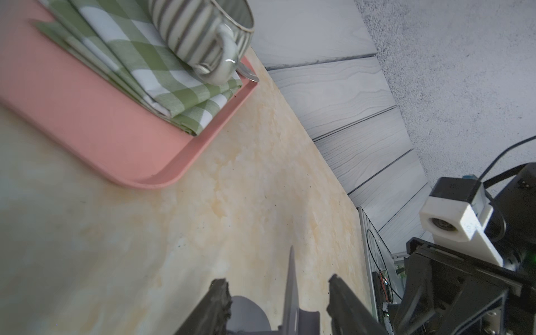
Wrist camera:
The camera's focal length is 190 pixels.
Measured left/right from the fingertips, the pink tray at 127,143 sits 11 cm left.
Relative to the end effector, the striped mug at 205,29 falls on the left.
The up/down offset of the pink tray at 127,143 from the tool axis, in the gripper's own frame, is 5 cm up.
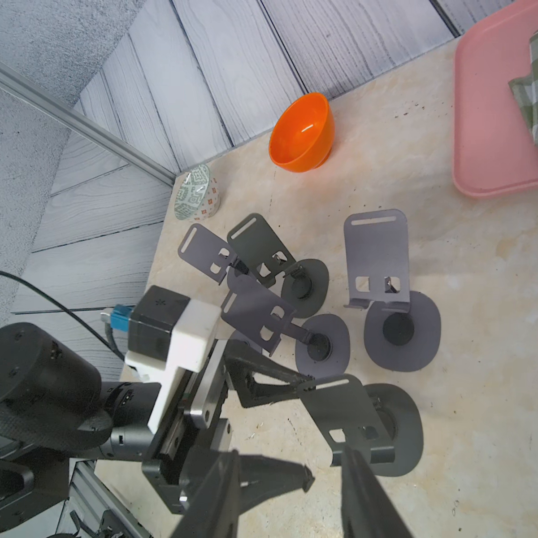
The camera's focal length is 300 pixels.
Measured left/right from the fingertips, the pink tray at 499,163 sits 21 cm right.
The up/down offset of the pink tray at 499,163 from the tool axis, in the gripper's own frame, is 5 cm up.
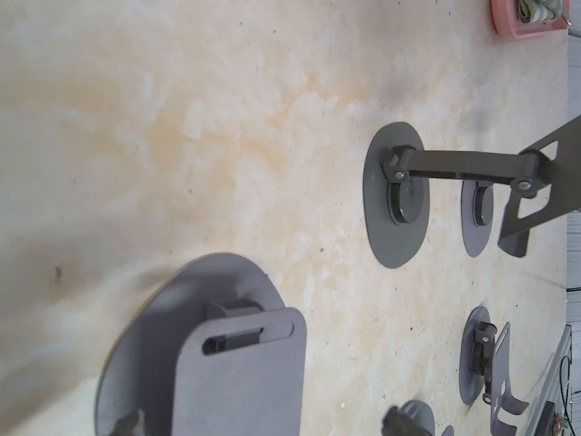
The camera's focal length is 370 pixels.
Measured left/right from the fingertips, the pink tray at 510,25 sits 22 cm right.
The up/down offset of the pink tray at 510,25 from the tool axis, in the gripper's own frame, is 8 cm up.
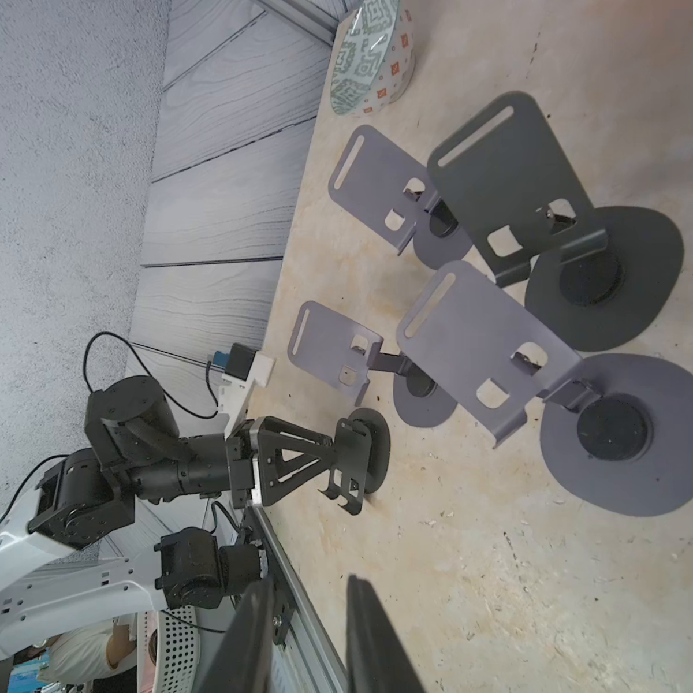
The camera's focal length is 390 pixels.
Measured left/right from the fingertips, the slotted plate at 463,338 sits 8 cm right.
